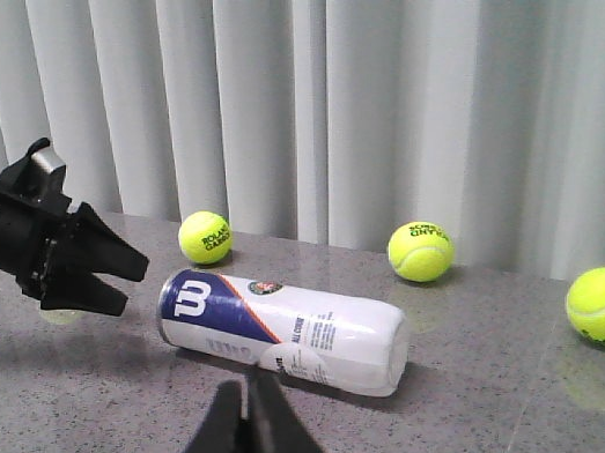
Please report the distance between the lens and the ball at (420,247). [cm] 59.9
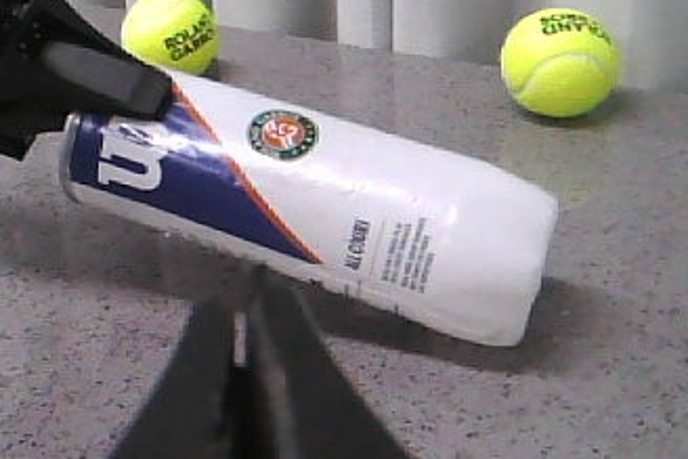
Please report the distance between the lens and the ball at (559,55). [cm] 59.9
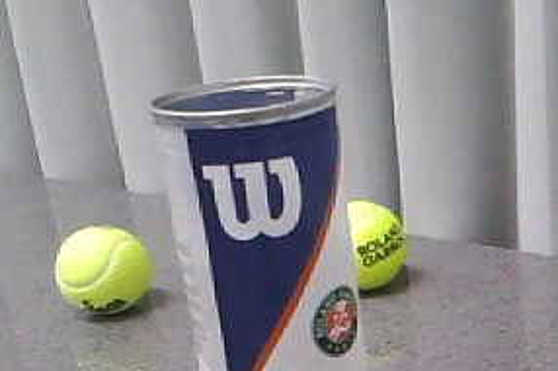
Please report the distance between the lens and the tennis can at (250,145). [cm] 34.3
